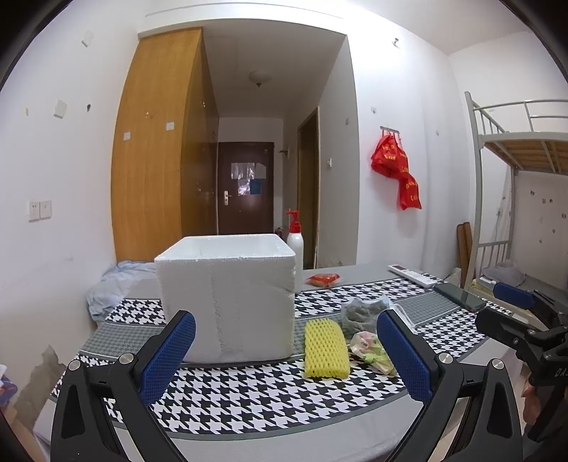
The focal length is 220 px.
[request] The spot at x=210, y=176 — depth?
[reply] approximately 2929 millimeters
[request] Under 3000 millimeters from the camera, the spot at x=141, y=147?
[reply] yes
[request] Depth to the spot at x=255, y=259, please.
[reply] approximately 254 millimeters
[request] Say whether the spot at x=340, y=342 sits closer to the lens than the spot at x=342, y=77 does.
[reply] yes
